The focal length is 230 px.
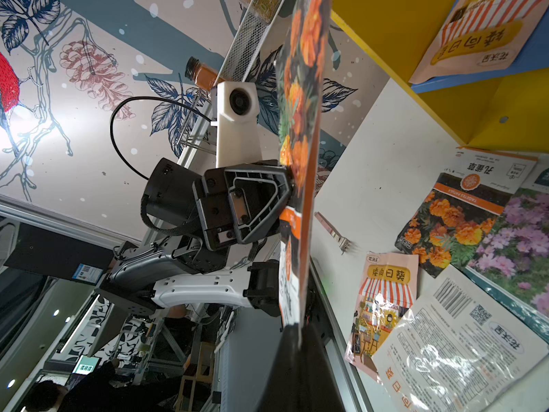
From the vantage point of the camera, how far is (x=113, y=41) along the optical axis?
1.828ft

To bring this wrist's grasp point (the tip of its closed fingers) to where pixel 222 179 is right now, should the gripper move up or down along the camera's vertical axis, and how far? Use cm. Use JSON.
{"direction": "up", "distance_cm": 7.2}

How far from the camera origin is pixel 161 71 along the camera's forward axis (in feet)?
1.934

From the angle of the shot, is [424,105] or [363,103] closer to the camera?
[424,105]

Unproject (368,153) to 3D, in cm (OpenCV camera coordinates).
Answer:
(23.0, -11.8, 53.9)

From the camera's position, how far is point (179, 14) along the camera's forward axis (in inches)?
21.54

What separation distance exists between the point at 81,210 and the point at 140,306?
40.0cm

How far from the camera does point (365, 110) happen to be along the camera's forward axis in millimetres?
667

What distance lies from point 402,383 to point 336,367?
12.9 cm

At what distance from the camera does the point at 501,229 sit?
243mm

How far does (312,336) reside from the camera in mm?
81

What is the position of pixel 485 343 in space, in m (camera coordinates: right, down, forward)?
(0.222, 0.135, 0.222)

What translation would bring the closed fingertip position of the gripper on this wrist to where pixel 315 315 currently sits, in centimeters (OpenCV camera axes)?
(7.8, 16.4, 38.7)

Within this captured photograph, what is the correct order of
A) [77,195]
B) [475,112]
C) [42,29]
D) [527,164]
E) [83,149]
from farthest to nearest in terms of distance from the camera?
[77,195] > [83,149] > [42,29] > [475,112] > [527,164]

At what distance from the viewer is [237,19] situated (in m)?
0.559

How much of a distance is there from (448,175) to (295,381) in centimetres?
38.0

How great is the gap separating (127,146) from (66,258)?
44.1 cm

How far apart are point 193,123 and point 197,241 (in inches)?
16.37

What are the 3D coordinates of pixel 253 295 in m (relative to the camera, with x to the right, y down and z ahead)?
(-0.037, 0.157, 0.442)

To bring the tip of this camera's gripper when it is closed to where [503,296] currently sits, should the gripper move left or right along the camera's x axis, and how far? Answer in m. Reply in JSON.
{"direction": "right", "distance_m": 0.234}

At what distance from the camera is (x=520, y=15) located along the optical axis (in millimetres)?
173

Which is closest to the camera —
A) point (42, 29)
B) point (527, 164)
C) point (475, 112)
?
point (527, 164)

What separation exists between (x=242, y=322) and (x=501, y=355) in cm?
72.4

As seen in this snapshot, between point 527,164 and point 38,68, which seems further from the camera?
point 38,68

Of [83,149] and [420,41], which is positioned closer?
[420,41]

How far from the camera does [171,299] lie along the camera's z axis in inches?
18.49

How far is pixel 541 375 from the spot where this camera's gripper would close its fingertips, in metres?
0.261
